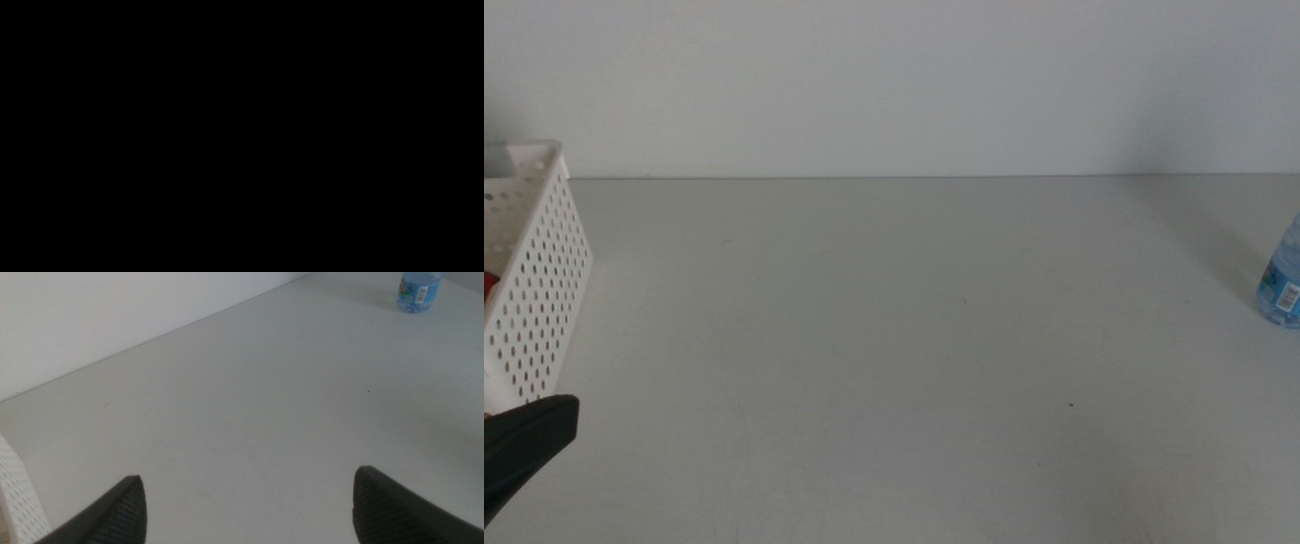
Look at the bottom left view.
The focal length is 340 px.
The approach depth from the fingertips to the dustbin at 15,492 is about 0.223m.
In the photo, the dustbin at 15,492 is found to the left of the gripper.
